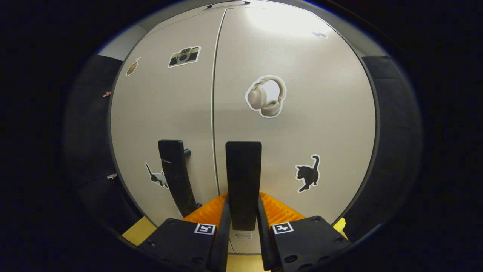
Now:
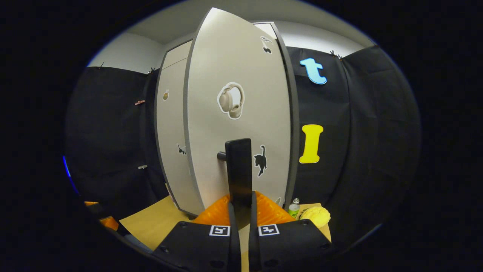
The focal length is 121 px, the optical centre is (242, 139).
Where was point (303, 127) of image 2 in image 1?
hidden
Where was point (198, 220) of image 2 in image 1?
on the gripper
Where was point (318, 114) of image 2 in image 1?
hidden
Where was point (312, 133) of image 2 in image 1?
hidden
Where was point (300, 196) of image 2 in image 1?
hidden
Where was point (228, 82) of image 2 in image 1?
moved
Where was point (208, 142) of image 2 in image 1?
moved
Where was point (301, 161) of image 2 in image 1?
hidden
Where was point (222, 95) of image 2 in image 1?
moved
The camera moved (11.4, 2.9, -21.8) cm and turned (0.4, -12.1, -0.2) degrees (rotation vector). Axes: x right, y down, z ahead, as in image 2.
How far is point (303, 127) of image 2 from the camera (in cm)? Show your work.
Match in image 1: hidden, so can't triangulate
Estimated depth ≈ 78.8 cm
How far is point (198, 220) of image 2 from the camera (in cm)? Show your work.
Match in image 1: it moves with the camera, so can't triangulate
Estimated depth ≈ 8.0 cm
